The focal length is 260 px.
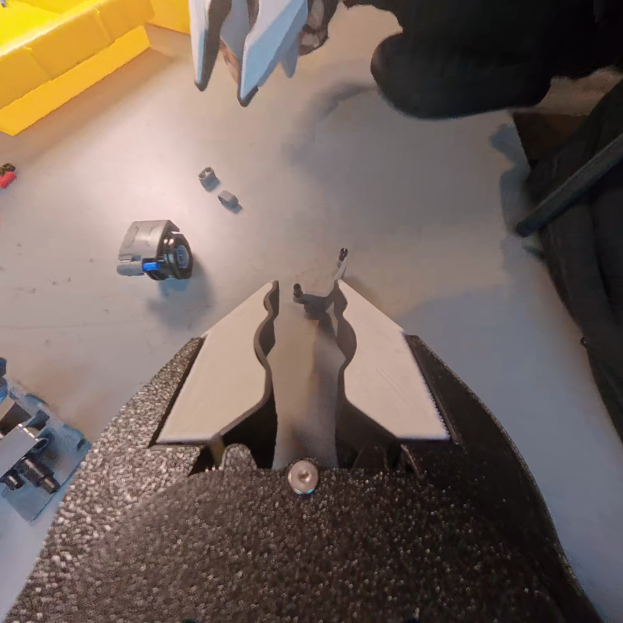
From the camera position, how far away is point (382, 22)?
33.4 cm

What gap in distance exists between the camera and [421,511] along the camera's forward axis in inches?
1.87

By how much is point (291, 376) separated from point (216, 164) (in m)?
0.20

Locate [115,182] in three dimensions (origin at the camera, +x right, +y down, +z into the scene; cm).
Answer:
(-16.9, -11.1, 22.5)

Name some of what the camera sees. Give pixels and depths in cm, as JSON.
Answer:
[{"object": "grey tabletop", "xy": [421, 202], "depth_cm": 21.8}, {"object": "yellow plastic bin", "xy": [60, 64], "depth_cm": 23.6}]

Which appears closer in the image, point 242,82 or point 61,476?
point 61,476

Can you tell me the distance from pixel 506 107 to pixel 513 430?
311mm

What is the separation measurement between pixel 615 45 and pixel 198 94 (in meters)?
0.39

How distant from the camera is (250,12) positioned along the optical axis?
0.19 metres

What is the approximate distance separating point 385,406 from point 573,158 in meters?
0.24

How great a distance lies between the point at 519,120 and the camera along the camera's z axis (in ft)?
0.90

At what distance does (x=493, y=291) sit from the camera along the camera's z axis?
0.18 meters

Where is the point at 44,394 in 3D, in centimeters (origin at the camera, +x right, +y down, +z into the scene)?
(-16.0, 4.9, 15.6)

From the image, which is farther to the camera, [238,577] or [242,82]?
[242,82]

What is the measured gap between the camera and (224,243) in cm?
20.1

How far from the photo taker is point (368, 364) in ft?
0.28

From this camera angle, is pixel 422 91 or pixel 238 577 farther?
pixel 422 91

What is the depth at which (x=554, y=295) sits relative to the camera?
184 mm
